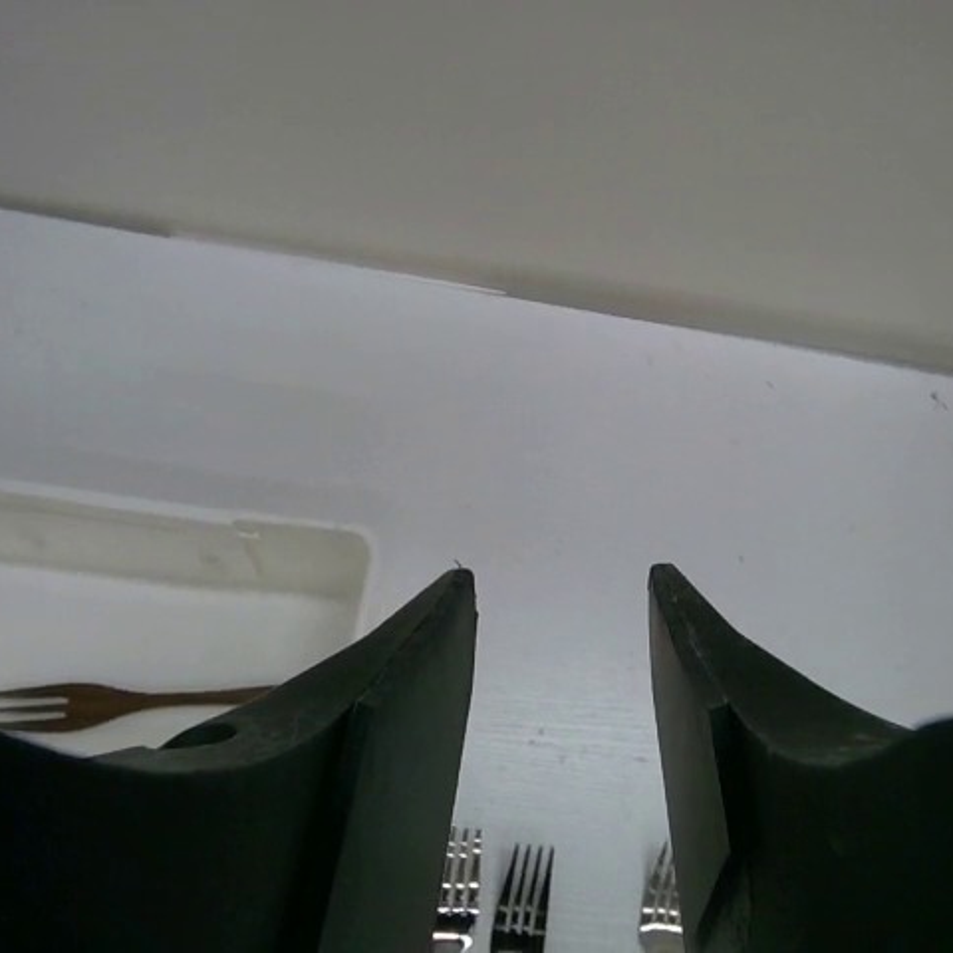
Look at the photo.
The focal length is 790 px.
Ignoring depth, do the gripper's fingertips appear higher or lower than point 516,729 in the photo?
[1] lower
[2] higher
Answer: [2] higher
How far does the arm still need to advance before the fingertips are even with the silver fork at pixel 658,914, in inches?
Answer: 0.2 inches.
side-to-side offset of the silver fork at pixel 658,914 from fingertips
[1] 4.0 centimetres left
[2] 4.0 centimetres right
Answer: [2] 4.0 centimetres right
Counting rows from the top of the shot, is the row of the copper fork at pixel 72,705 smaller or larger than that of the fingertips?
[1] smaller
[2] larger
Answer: [2] larger
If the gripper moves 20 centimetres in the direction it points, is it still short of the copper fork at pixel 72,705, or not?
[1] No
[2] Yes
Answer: [1] No
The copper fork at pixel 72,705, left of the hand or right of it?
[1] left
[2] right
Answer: [1] left
